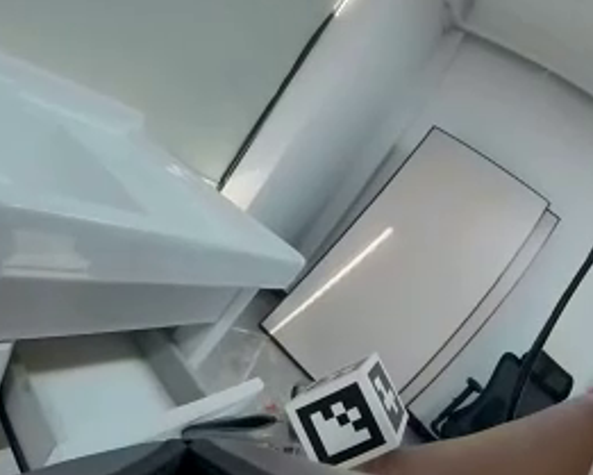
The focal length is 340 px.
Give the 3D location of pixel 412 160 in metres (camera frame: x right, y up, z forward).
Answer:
(0.818, 0.538, 2.486)

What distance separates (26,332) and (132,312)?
113 millimetres

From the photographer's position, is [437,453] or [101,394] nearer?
[437,453]

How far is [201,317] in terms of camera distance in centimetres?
44.3

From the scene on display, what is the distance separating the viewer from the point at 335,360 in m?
2.152

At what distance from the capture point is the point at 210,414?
0.350 metres

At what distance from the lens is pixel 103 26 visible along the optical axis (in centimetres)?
115.1

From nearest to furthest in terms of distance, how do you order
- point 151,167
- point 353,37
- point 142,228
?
point 142,228 < point 151,167 < point 353,37

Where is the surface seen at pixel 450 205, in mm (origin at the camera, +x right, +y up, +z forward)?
(1016, 215, 2319)

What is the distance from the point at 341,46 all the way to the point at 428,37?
1052 millimetres

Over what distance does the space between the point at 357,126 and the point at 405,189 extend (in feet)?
1.989

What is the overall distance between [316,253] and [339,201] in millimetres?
480

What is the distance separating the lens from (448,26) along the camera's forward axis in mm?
2822

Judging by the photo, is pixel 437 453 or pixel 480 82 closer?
pixel 437 453

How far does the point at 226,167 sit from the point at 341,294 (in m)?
1.130

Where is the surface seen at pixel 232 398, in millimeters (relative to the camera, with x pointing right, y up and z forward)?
(-70, -198, 390)

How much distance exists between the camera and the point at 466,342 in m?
2.122

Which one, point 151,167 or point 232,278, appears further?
point 151,167

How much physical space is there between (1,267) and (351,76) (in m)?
2.400

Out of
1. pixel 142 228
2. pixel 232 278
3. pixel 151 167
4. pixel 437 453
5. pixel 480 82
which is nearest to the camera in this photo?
pixel 142 228

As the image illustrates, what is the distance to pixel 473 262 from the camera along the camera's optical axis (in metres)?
2.181

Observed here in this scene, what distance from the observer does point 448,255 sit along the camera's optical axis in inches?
87.70

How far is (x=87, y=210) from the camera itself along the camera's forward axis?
0.593 feet
